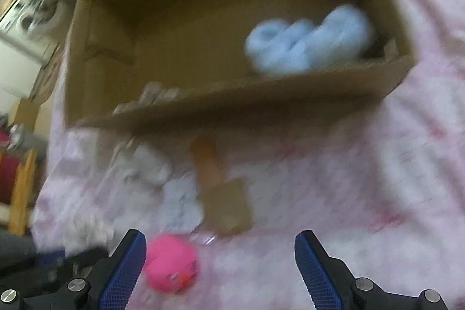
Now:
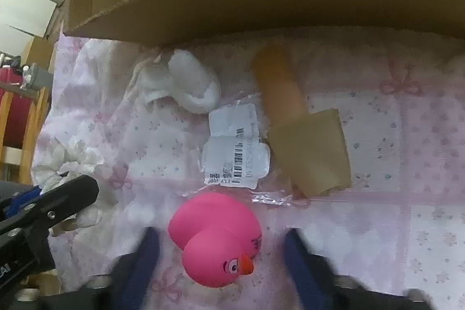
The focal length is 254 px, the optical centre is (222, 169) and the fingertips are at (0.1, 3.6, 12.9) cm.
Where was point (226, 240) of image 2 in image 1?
[171, 264]
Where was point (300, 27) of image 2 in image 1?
[223, 118]
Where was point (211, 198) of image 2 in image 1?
[163, 238]
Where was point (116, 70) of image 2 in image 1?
[100, 148]
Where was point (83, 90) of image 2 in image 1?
[75, 163]
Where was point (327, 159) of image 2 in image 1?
[232, 211]
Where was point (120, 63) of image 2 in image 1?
[103, 143]
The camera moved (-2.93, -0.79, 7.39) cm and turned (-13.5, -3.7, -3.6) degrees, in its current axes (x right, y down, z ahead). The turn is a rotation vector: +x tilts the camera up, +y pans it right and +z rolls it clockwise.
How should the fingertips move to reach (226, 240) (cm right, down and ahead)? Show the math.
Same point in image 1: (171, 264)
Lens distortion: too large to triangulate
Estimated depth: about 10.8 cm
Right of the camera = (x - centre x) * depth / focal length = (226 - 222) * 10.8 / 254 = 0.2 cm
Down from the camera = (y - centre y) * depth / focal length = (240 - 169) * 10.8 / 254 = 3.0 cm
From the fingertips = (right, down, depth) - fingertips = (0.2, 3.0, 10.8) - (0.1, 3.6, 12.9) = (0.1, -0.6, -2.1) cm
Between the fingers? maybe
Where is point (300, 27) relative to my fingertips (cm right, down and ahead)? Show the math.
Same point in image 1: (223, 118)
Lens distortion: too large to triangulate
Estimated depth: about 13.7 cm
Right of the camera: about 5.0 cm
Down from the camera: about -9.0 cm
From the fingertips = (right, down, depth) - fingertips = (5.0, -9.0, 13.7) - (0.1, 3.6, 12.9) = (4.9, -12.6, 0.8) cm
Between the fingers? no
